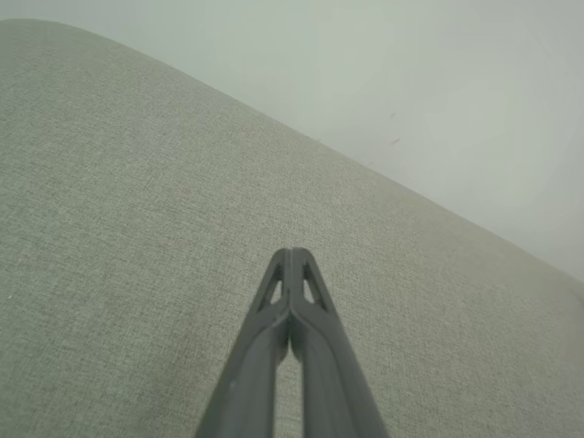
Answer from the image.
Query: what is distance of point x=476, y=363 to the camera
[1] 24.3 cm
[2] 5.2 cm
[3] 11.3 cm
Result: 1
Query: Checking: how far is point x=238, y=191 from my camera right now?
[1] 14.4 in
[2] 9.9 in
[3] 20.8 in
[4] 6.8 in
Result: 2
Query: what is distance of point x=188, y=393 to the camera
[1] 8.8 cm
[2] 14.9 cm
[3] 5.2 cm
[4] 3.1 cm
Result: 2
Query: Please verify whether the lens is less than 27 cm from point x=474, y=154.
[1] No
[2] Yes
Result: 1
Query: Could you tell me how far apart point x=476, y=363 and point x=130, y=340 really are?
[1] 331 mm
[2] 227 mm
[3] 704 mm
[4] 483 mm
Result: 2
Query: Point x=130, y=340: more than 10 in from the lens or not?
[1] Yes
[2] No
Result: 2
